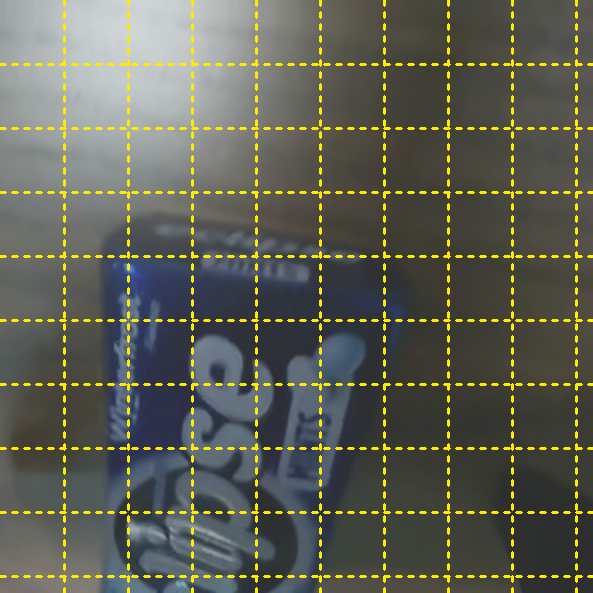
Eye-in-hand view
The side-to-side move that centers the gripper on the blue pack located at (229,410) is 0.003 m left.
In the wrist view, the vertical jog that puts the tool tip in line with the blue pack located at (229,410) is 0.024 m up.
